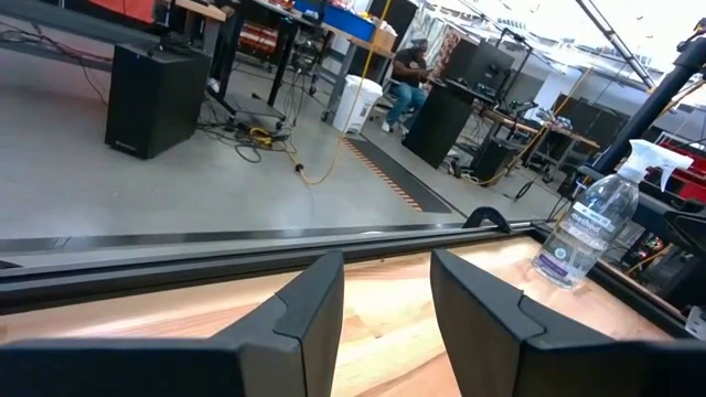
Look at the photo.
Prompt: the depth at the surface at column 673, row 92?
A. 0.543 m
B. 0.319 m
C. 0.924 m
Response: C.

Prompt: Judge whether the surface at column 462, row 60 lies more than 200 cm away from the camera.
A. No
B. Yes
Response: B.

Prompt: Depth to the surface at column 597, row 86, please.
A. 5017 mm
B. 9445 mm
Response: A.

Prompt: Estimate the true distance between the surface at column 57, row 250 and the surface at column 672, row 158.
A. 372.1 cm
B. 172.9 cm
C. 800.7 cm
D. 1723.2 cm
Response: B.

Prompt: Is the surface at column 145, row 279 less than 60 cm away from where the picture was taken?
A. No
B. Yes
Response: B.

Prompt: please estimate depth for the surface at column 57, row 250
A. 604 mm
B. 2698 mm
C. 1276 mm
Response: C.

